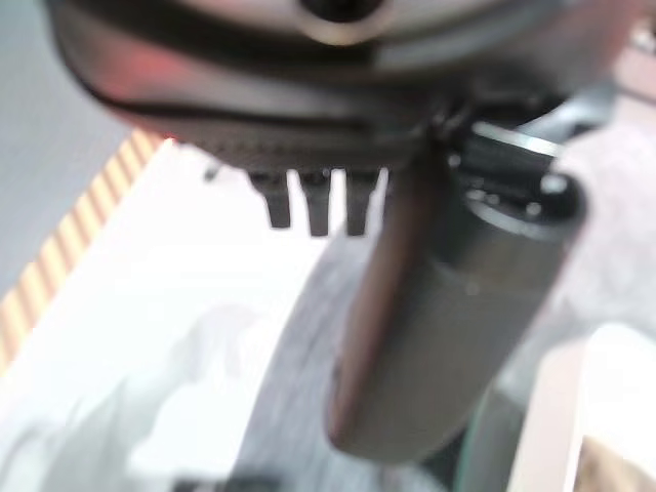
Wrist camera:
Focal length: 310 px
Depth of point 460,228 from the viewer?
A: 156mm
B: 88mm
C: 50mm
C
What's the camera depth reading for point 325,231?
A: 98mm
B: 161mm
B
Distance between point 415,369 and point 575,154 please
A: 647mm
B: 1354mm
B
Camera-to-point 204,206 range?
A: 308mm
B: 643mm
B
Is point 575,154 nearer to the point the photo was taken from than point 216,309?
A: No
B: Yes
A
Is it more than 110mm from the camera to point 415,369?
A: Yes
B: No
B
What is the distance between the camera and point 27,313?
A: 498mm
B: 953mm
A
